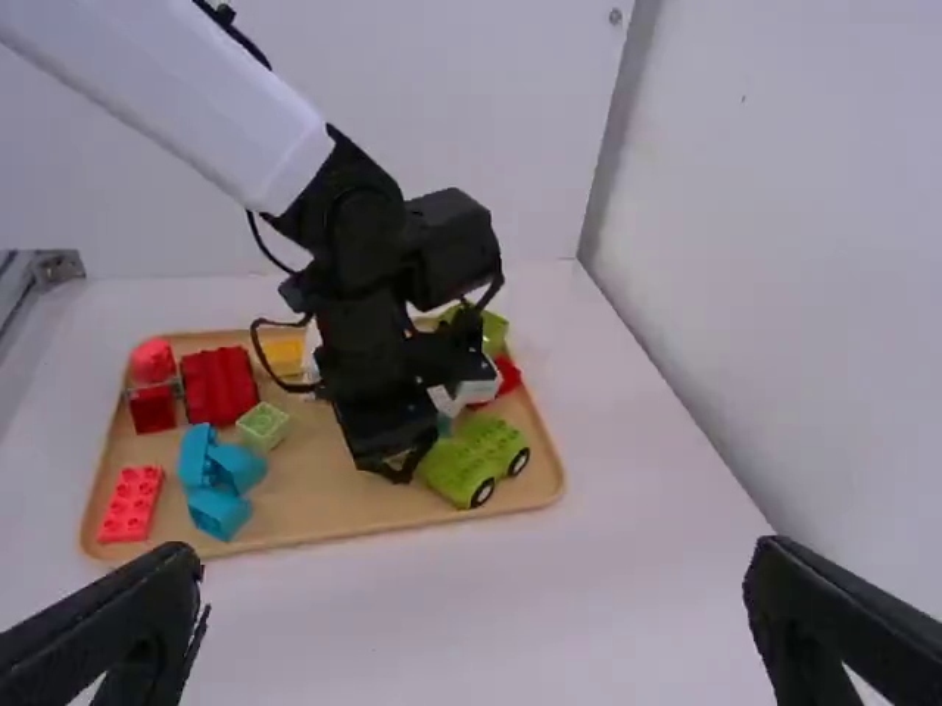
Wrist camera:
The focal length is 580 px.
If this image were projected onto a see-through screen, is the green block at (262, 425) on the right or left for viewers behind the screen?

right

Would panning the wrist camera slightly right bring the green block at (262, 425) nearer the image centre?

no

